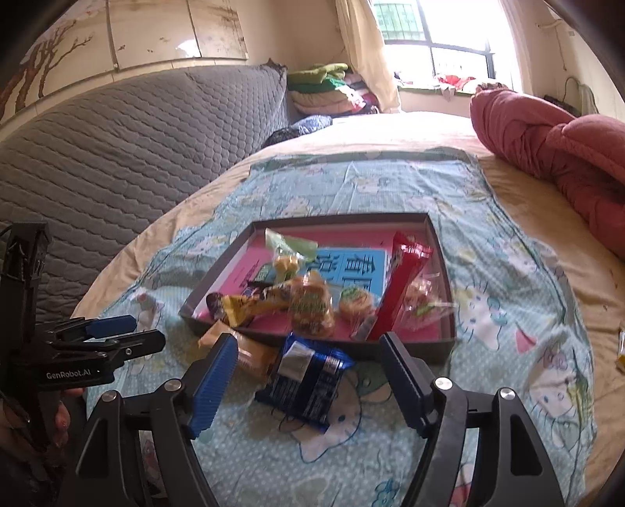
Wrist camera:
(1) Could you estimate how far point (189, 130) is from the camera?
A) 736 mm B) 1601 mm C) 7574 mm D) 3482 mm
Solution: A)
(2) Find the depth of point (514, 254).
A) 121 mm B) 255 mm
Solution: B)
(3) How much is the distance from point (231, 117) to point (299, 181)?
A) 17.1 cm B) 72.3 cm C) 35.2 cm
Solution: B)
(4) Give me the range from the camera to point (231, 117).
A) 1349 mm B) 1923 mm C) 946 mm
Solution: C)
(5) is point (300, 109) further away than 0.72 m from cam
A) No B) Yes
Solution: B)
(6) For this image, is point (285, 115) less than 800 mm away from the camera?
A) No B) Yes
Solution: A)
